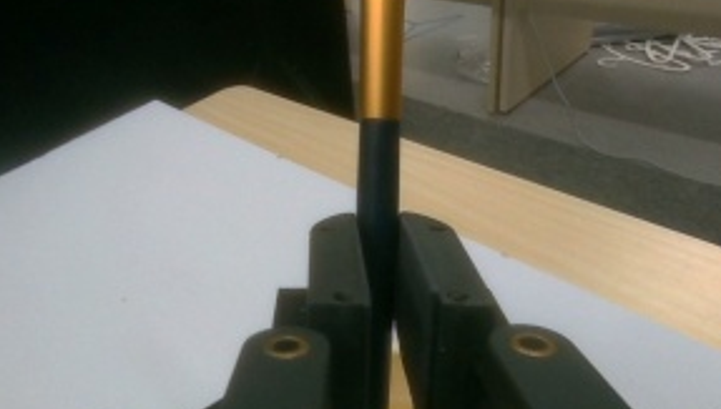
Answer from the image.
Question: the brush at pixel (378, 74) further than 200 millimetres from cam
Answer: No

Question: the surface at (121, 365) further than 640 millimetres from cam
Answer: No

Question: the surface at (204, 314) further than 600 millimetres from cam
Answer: No

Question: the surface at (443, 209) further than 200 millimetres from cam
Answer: Yes

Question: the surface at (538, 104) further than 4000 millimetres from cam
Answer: No

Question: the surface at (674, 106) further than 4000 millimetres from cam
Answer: No

